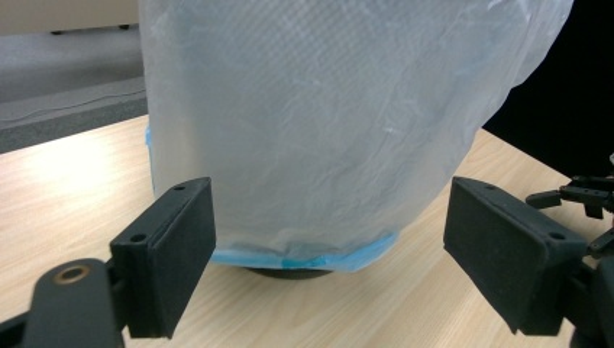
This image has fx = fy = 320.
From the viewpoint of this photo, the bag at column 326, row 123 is 15.1 cm away.
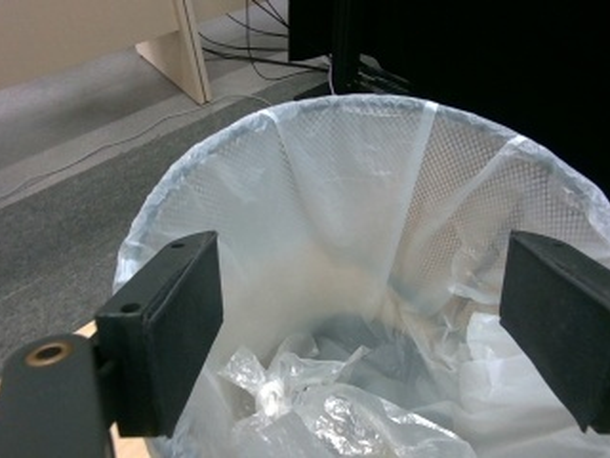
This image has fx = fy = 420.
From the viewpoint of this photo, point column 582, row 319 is 7.2 cm away.
